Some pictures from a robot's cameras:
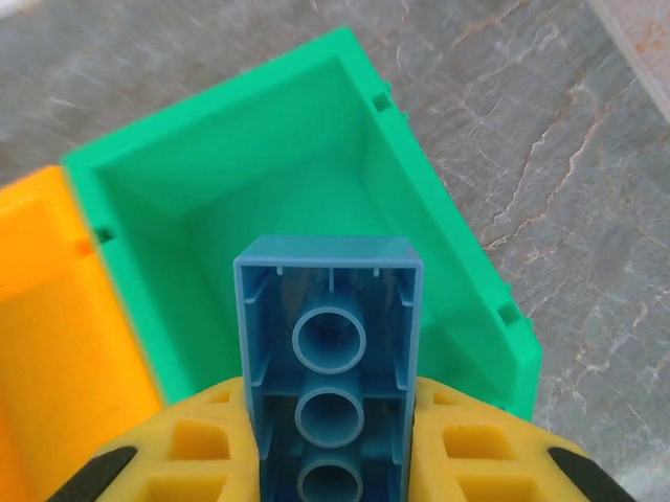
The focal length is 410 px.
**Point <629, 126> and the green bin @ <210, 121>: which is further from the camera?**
point <629, 126>

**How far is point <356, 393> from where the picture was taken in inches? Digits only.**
2.9

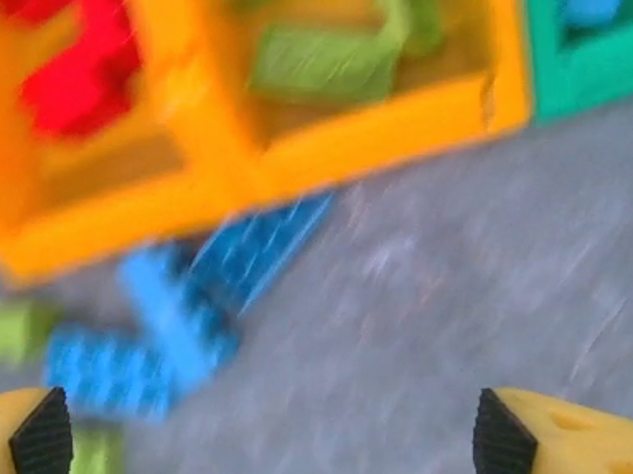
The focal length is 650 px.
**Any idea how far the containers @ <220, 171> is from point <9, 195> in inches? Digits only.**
4.4

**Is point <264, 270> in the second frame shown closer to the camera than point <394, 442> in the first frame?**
No

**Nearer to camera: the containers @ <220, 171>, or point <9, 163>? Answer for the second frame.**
containers @ <220, 171>

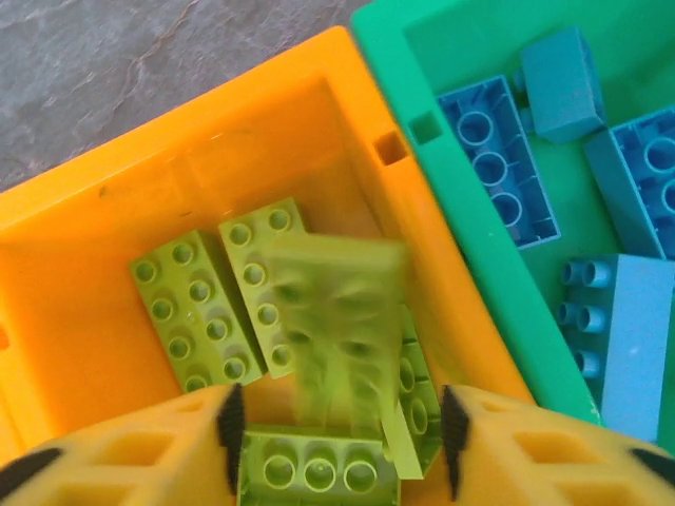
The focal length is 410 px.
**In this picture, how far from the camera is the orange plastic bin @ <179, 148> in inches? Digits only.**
4.3

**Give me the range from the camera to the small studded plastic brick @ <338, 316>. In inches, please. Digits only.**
4.6

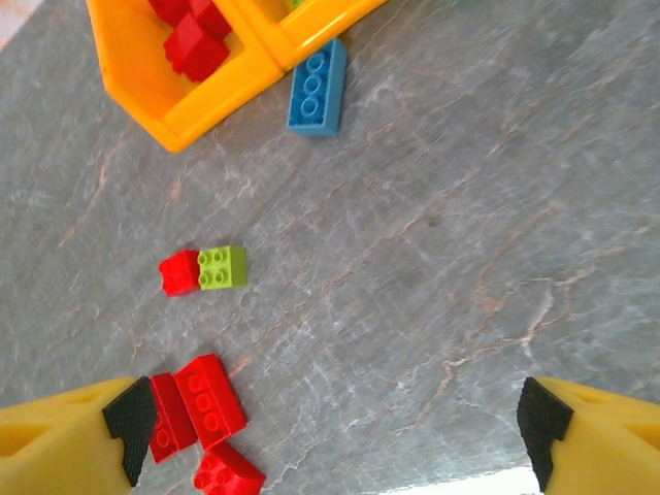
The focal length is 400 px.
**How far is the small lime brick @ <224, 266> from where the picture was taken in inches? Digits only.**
12.4

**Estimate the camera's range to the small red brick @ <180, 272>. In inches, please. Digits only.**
13.1

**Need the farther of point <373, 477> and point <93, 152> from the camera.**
point <93, 152>

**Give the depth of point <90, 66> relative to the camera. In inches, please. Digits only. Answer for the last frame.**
17.6

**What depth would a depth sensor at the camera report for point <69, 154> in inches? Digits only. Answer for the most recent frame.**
17.8

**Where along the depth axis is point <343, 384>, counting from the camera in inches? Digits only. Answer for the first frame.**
2.9

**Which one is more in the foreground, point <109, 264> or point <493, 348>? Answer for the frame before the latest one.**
point <493, 348>

